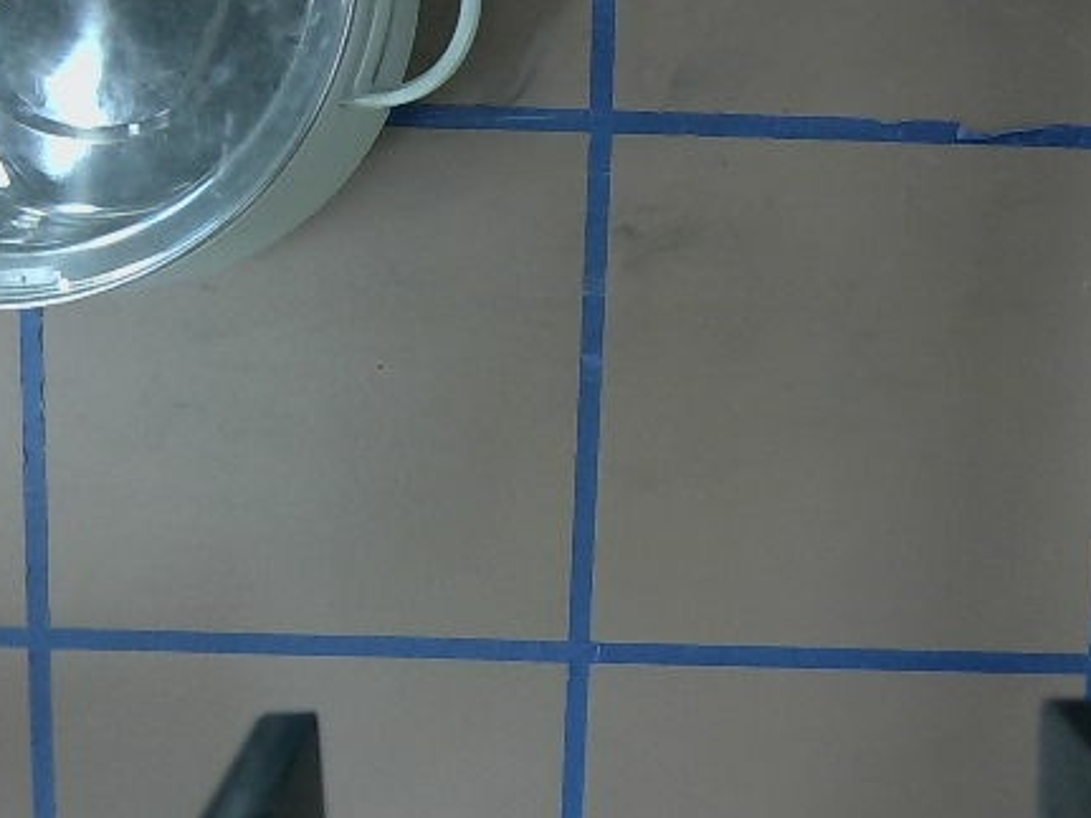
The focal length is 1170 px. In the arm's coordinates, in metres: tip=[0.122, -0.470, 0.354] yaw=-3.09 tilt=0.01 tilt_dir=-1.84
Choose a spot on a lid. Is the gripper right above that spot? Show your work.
Lid: at (39, 145)
Where the gripper would land: (611, 361)
Gap right in the image: about -0.199 m
Gap up in the image: about 0.094 m
Image right, in the arm's axes = (cos(yaw), sin(yaw)) = (cos(-3.09), sin(-3.09)) = (-0.999, -0.052)
Image up, in the arm's axes = (-sin(yaw), cos(yaw)) = (0.052, -0.999)
Move = gap right * image right + gap up * image up = -0.199 * (-0.999, -0.052) + 0.094 * (0.052, -0.999) = (0.204, -0.084) m
Goal = tip + move = (0.122, -0.470) + (0.204, -0.084) = (0.326, -0.554) m
Distance to move = sqrt(0.204^2 + (-0.084)^2) = 0.221 m
Lined up (within 0.02 m)? 0.221 >= 0.02, so no
